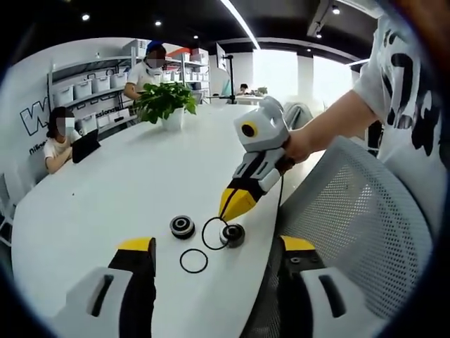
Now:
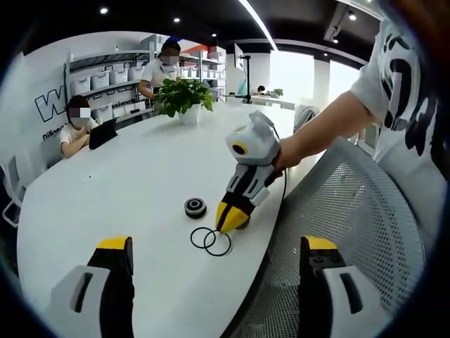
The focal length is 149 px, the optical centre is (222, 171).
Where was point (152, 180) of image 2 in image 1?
[135, 195]
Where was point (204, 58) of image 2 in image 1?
[187, 60]
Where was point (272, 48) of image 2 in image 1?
[254, 47]
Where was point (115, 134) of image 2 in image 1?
[98, 146]
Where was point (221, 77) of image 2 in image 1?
[204, 79]
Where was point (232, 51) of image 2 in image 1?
[214, 52]
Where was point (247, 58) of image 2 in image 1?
[230, 57]
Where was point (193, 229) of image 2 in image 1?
[181, 252]
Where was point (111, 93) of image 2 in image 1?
[94, 102]
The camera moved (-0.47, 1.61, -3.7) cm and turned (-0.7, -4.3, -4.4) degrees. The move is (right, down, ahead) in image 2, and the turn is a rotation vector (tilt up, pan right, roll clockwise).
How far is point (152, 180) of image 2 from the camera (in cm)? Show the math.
Match in image 1: (135, 195)
Lens distortion: too large to triangulate
Depth: about 38.0 cm
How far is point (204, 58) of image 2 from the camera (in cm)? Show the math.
Match in image 1: (187, 60)
Lens distortion: too large to triangulate
Depth: about 295.3 cm
